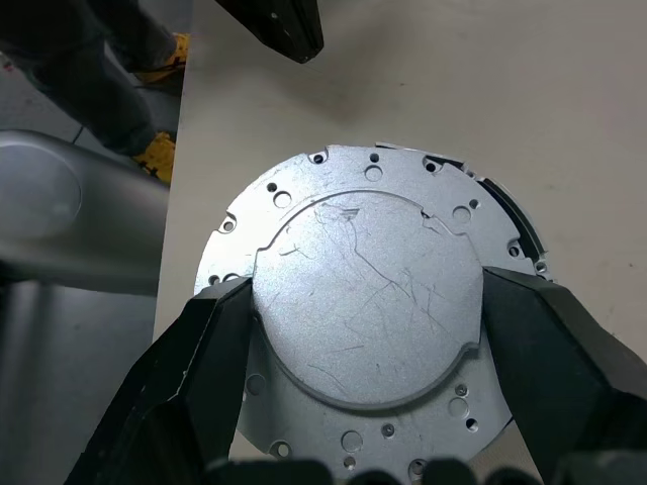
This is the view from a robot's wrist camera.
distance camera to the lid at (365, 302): 9.3 centimetres
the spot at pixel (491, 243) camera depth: 9.6 centimetres
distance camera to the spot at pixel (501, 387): 8.4 centimetres
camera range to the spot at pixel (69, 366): 79.8 centimetres
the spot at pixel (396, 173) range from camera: 10.2 centimetres
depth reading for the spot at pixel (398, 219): 9.9 centimetres
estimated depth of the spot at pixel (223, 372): 7.4 centimetres
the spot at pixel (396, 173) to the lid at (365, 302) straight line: 3.4 centimetres
